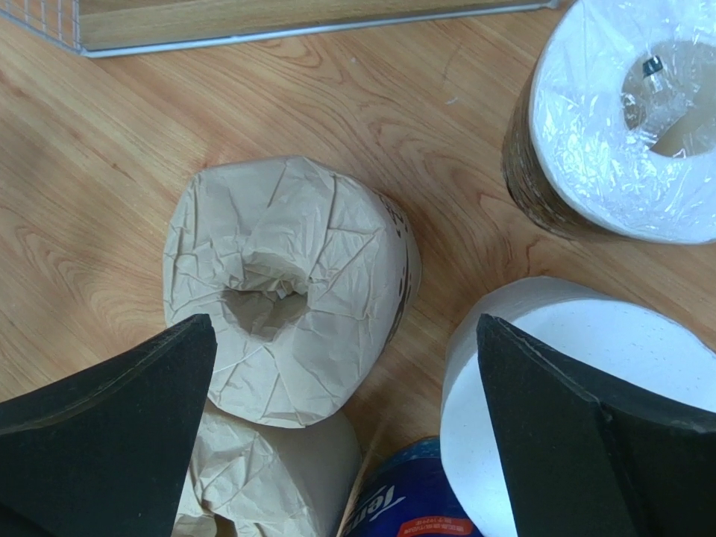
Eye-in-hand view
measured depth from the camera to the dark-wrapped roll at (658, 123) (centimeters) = 16.2
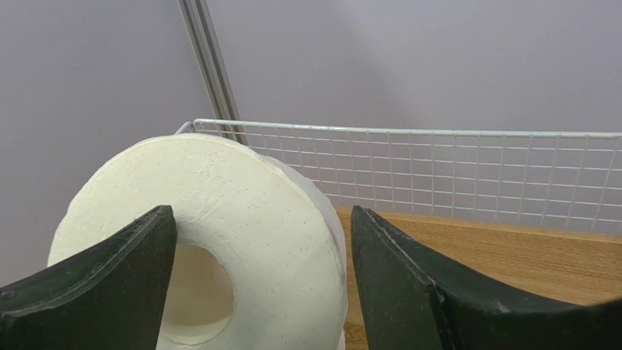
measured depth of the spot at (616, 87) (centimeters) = 40.8
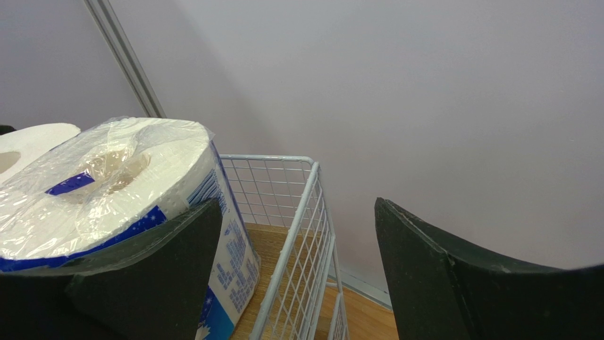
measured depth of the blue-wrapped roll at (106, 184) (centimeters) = 13.3
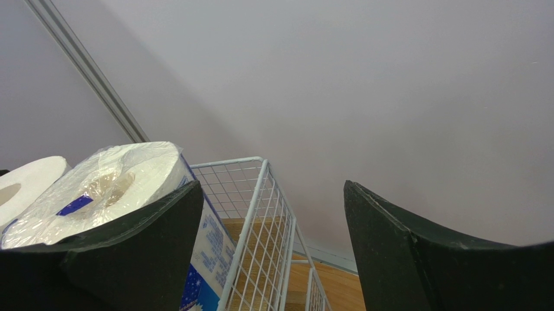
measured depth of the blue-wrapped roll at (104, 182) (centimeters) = 17.4
